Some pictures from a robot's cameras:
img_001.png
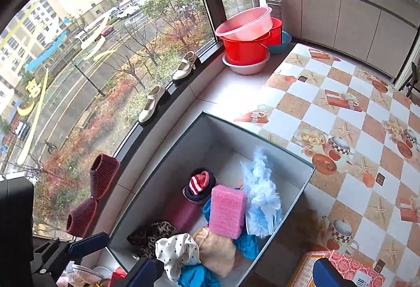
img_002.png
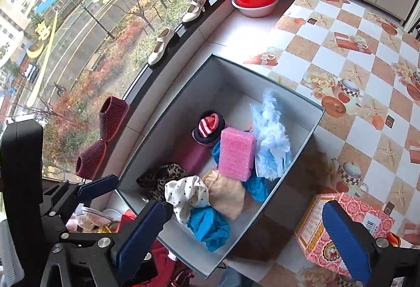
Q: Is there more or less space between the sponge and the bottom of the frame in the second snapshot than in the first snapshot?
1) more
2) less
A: 1
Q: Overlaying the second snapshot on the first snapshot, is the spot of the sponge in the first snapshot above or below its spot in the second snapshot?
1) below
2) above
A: 1
